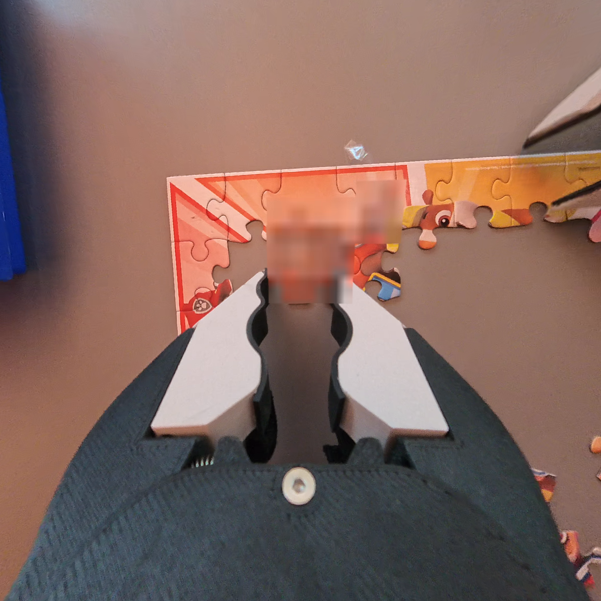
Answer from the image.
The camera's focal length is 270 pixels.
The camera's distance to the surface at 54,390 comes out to 16 cm.
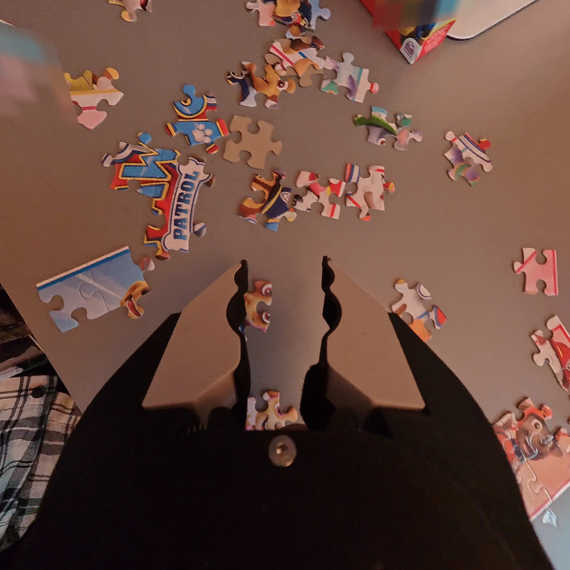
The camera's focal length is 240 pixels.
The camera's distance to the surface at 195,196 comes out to 19 cm.
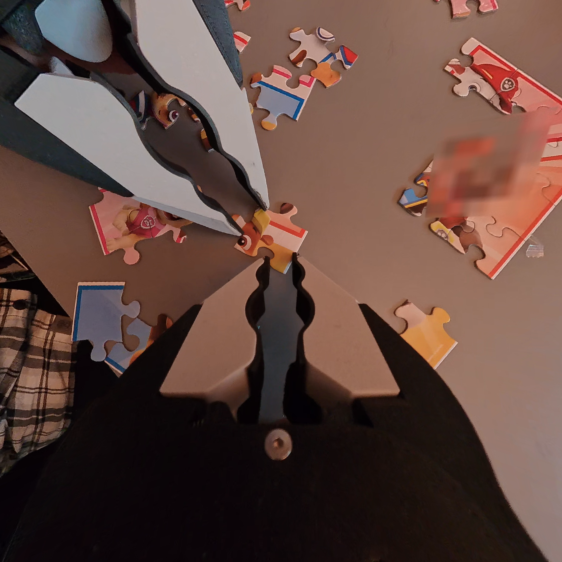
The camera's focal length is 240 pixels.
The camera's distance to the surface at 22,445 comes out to 29 cm.
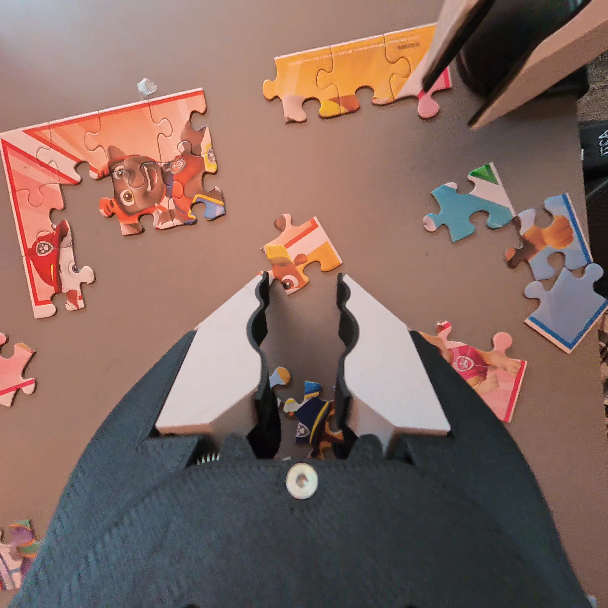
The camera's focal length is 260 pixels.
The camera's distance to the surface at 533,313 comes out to 15 cm.
